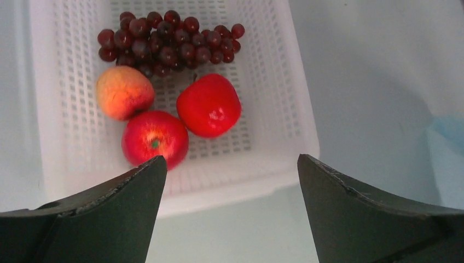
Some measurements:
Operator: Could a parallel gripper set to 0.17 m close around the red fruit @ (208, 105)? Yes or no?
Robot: yes
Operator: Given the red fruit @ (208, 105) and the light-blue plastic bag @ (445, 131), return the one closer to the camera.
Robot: Going with the red fruit.
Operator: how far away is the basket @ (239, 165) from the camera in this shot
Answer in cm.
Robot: I'd say 30.8 cm.
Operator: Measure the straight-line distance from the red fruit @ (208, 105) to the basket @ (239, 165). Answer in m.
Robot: About 0.091 m apart.
